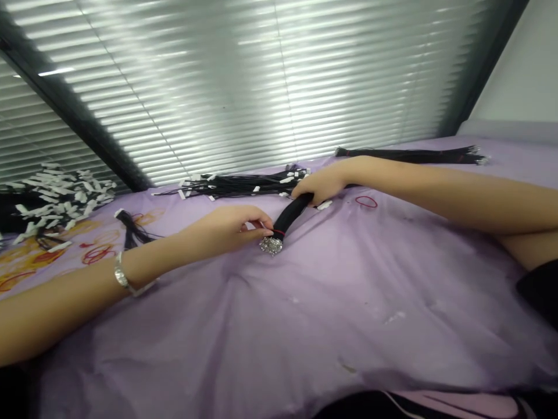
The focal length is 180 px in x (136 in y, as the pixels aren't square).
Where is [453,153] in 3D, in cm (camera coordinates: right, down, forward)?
(39.5, -16.9, 42.3)

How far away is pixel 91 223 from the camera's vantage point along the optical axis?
1.361 feet

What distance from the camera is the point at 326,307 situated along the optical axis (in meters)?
0.172

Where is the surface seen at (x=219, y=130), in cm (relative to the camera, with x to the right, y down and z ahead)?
(-17.4, -30.7, 52.7)

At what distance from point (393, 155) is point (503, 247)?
0.395 m

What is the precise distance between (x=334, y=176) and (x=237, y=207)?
0.143 metres

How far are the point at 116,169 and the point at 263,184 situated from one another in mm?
456

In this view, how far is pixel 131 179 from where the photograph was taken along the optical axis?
0.562 meters

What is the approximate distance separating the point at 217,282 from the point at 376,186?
9.84 inches

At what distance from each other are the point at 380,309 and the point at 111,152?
73.5 cm

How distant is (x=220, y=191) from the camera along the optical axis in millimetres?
471

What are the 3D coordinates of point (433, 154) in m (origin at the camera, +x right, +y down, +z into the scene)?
(0.373, -0.176, 0.449)

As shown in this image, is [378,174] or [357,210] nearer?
[378,174]

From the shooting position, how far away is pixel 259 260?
0.785 ft

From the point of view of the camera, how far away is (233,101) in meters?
0.486

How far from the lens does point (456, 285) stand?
0.172m

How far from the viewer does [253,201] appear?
378mm

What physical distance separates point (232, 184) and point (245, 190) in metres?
0.051

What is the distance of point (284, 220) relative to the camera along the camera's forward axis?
0.912ft

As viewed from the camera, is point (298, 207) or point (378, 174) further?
point (298, 207)
